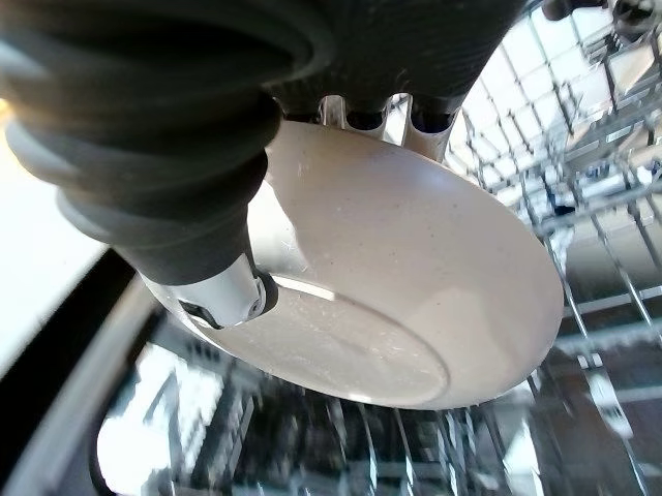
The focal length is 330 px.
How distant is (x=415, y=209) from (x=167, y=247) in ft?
0.213

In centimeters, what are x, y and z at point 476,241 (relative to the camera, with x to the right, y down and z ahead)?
(4.7, -0.6, 9.5)

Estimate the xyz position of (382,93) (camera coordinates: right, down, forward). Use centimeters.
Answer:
(1.5, -3.9, 7.4)

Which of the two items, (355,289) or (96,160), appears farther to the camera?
(355,289)

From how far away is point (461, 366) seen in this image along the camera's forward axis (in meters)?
0.120

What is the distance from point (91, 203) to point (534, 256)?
116 mm

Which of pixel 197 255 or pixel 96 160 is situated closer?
pixel 96 160

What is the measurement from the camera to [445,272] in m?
0.098

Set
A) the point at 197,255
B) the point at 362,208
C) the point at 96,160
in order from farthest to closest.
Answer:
the point at 362,208 → the point at 197,255 → the point at 96,160

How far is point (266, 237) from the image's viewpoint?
0.334 ft

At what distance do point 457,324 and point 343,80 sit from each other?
0.082 m

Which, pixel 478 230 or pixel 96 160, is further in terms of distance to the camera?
pixel 478 230

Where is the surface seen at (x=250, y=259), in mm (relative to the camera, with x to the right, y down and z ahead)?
(-18, -1, 88)

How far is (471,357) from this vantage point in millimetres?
117

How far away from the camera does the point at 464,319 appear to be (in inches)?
4.22

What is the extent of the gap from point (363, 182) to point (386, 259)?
0.077 ft

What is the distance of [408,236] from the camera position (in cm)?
9.4

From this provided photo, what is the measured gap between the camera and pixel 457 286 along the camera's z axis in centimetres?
10.0

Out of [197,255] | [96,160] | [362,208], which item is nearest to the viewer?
[96,160]

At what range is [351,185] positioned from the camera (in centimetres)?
9.1

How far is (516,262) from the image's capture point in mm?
101

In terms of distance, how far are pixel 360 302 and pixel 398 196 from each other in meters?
0.034
